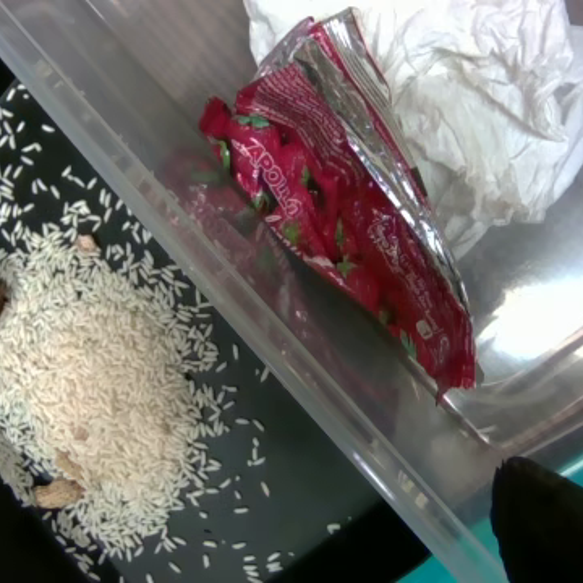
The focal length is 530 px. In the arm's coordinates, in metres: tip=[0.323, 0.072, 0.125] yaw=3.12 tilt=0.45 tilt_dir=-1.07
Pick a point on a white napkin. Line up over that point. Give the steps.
White napkin: pixel (514, 83)
Spot straight below the gripper: (313, 353)
Offset right in the picture ~ 0.065 m
Offset up in the picture ~ 0.094 m
Picture right, in the arm's axes = (cos(yaw), sin(yaw)) = (cos(3.12), sin(3.12)) = (-1.000, 0.022)
Picture up, in the arm's axes = (-sin(yaw), cos(yaw)) = (-0.022, -1.000)
Move = offset right * picture right + offset up * picture up = 0.065 * (-1.000, 0.022) + 0.094 * (-0.022, -1.000) = (-0.067, -0.093) m
Goal = tip + move = (0.323, 0.072) + (-0.067, -0.093) = (0.256, -0.021) m
Length of the move = sqrt((-0.067)**2 + (-0.093)**2) = 0.115 m
Already lined up (within 0.02 m)? 0.115 >= 0.02, so no
